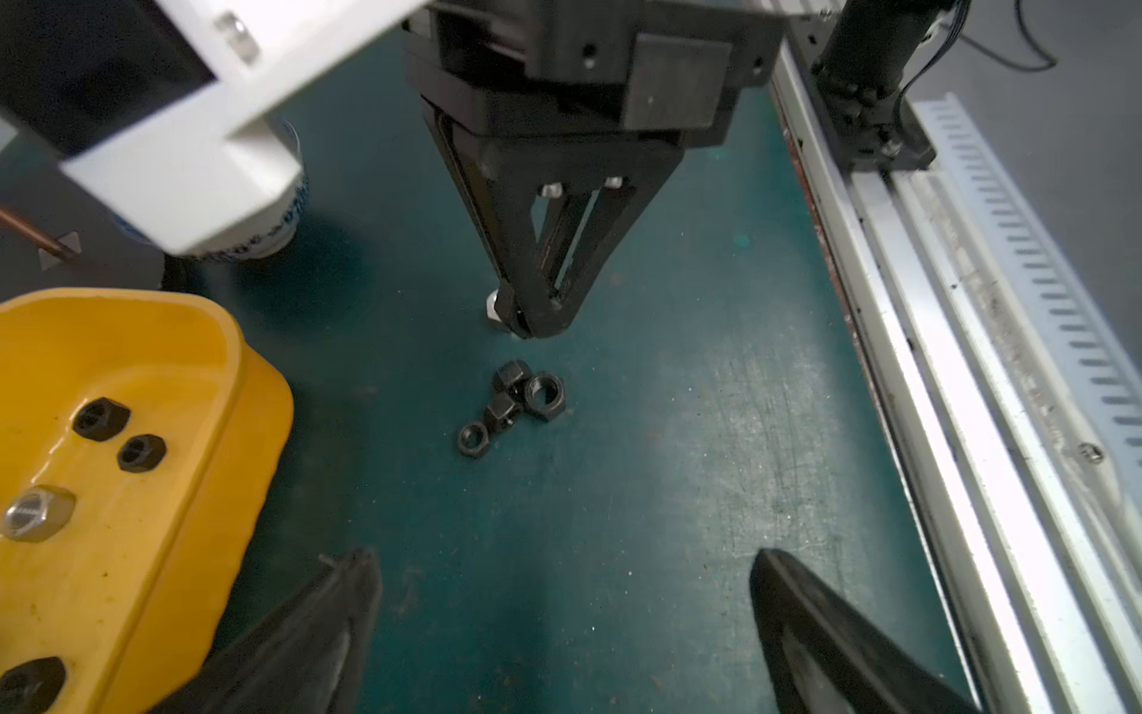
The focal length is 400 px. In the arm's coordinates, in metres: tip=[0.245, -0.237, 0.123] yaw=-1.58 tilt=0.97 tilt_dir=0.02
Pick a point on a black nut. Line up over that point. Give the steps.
Black nut: pixel (144, 450)
Spot straight below the gripper: (575, 575)
Offset right in the image ≈ -0.235 m
Offset up in the image ≈ 0.057 m
Image right, in the arm's axes = (cos(yaw), sin(yaw)) = (cos(-1.58), sin(-1.58)) = (-0.009, -1.000)
Image up, in the arm's axes = (-sin(yaw), cos(yaw)) = (1.000, -0.009)
Move = offset right × image right + offset up × image up = -0.235 × (-0.009, -1.000) + 0.057 × (1.000, -0.009) = (0.059, 0.234) m
New position = tip + move = (0.245, -0.237) + (0.059, 0.234) = (0.304, -0.003) m
Distance to move = √(0.059² + 0.234²) = 0.241 m
Lined up before the move (within 0.02 m)? 0.241 ≥ 0.02, so no
